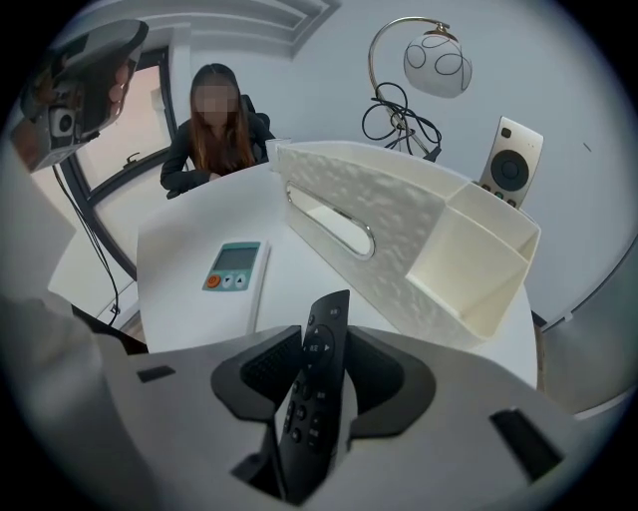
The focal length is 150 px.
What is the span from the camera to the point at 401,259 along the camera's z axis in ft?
0.280

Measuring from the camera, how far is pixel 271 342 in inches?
3.12

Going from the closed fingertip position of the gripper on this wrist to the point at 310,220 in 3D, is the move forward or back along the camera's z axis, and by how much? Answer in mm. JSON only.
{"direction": "forward", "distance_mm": 51}

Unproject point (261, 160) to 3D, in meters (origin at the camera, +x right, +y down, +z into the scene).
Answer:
(-0.309, -0.474, 0.663)

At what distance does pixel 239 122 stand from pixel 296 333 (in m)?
0.828

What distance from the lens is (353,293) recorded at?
0.135 meters

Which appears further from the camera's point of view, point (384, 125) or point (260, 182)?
point (384, 125)

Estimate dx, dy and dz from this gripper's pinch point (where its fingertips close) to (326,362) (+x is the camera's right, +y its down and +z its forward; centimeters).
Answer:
(1.0, 2.5, -1.2)

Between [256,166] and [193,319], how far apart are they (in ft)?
1.904

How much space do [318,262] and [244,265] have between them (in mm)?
77

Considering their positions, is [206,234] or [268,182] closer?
[206,234]

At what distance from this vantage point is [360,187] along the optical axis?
0.088 meters

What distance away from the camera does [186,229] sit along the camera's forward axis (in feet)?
0.697

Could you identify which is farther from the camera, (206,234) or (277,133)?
(277,133)

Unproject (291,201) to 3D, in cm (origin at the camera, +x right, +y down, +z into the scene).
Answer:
(-3.8, -6.4, 17.7)

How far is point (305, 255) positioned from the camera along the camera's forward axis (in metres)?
0.172

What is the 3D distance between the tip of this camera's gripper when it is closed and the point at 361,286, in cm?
5.1

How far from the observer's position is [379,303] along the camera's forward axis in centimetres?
11.6

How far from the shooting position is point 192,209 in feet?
0.879

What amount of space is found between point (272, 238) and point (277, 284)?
76 millimetres

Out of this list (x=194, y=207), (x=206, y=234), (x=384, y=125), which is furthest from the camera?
(x=384, y=125)

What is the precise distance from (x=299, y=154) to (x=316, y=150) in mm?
72

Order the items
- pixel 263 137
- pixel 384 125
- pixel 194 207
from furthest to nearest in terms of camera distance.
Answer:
pixel 384 125
pixel 263 137
pixel 194 207

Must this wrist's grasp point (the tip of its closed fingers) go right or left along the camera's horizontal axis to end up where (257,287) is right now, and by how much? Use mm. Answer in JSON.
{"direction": "left", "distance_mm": 50}

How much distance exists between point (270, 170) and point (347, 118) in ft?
3.225

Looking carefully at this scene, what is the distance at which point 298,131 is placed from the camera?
1.235 m

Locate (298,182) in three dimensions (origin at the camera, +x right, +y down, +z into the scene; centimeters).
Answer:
(-2.4, -7.3, 14.3)
